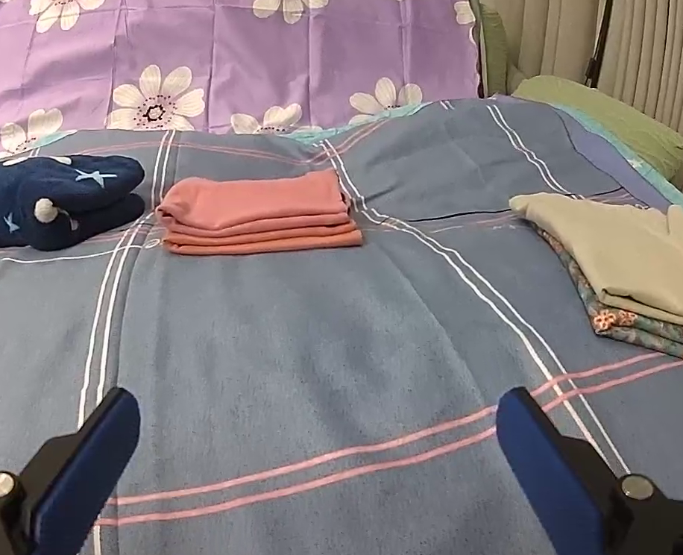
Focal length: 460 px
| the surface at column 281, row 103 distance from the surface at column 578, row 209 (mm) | 772 |
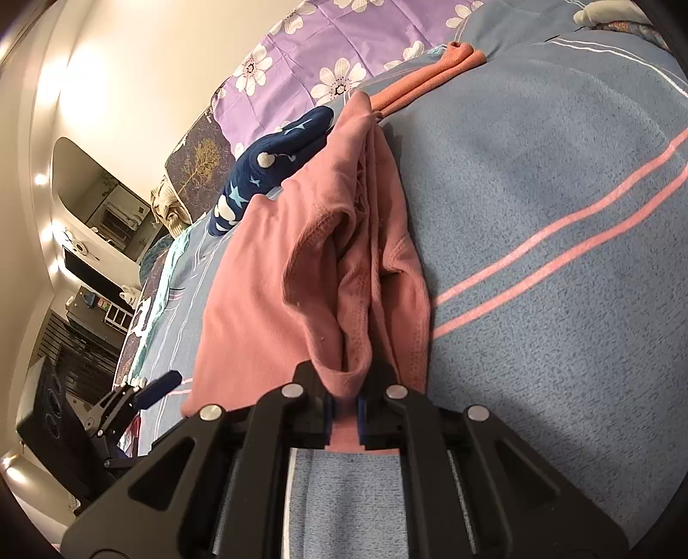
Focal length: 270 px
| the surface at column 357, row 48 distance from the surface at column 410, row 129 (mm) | 852 |
